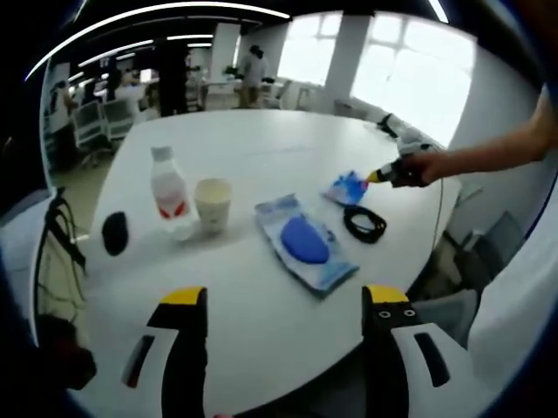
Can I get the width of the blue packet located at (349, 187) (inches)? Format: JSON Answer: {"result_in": 3.7}
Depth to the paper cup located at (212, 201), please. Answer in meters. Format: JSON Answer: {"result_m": 0.273}
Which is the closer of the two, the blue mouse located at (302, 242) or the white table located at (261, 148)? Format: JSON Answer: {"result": "blue mouse"}
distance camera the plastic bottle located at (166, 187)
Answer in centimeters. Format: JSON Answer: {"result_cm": 21.8}
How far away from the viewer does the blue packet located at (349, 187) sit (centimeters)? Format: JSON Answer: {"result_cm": 50.8}
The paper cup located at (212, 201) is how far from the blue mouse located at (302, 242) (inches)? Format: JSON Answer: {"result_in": 7.0}
